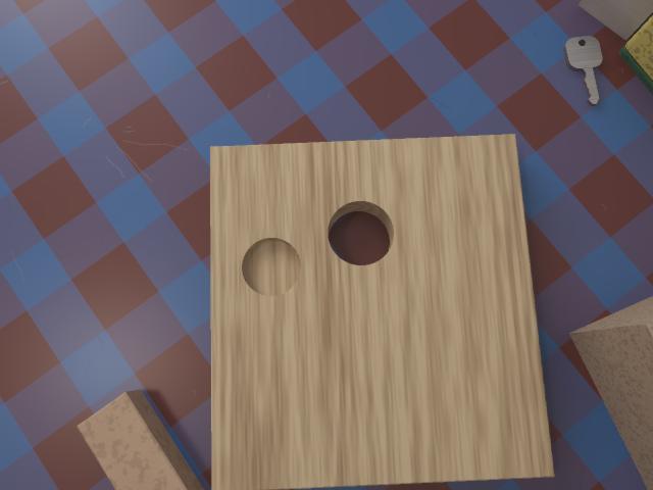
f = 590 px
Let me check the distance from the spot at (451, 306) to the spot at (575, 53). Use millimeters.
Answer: About 161 millimetres
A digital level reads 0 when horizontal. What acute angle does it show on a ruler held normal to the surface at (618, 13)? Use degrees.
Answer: About 0°
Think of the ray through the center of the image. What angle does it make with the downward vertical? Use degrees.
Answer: About 11°
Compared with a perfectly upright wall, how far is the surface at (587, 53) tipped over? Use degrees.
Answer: About 90°
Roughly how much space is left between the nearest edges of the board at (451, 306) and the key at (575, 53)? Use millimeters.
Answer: About 53 millimetres
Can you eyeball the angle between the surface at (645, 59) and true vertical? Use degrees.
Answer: About 1°
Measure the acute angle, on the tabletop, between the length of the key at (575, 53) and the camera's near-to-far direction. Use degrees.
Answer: About 6°
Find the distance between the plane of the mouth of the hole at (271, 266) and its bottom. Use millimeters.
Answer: About 6 millimetres
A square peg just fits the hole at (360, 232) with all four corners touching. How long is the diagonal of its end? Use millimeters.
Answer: About 32 millimetres
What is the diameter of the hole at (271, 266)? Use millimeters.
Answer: About 28 millimetres
